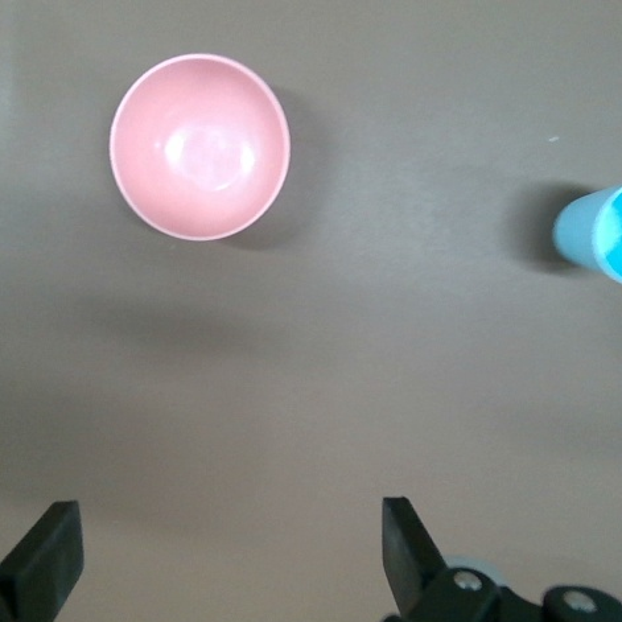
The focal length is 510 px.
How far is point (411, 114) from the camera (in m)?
0.42
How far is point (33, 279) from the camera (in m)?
0.47
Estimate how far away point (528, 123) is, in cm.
41.2
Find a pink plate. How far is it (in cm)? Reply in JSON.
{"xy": [201, 138], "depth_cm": 42.7}
